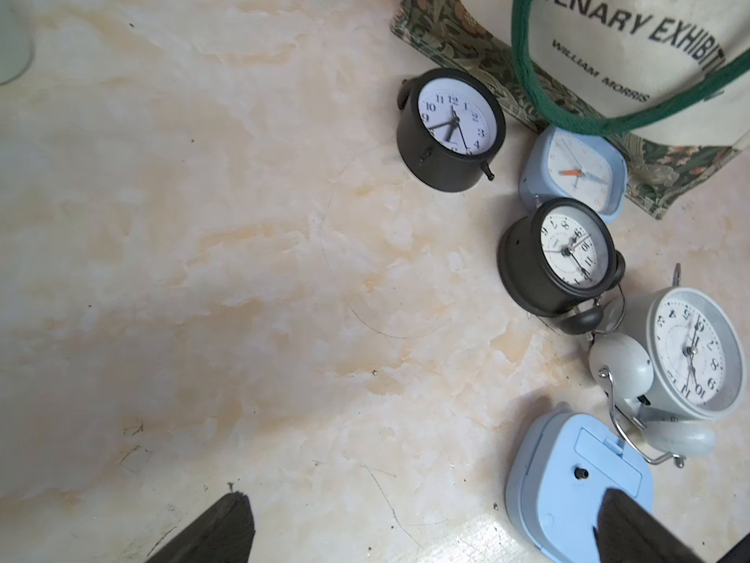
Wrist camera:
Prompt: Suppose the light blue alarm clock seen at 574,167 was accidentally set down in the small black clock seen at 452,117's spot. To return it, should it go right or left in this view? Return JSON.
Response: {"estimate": "right"}

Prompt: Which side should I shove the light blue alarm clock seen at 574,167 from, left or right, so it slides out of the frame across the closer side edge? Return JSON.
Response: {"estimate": "left"}

